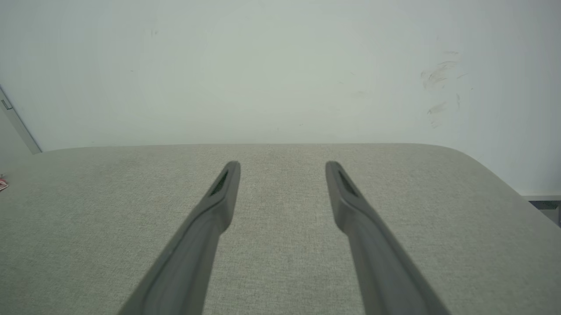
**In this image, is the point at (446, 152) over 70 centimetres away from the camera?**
no

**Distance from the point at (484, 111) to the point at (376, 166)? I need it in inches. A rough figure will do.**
18 inches

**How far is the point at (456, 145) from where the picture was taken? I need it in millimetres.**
618 millimetres

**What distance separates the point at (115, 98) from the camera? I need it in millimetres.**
669 millimetres

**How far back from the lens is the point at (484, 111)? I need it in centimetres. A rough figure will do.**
56 centimetres

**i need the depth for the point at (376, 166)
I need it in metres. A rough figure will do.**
0.37 metres

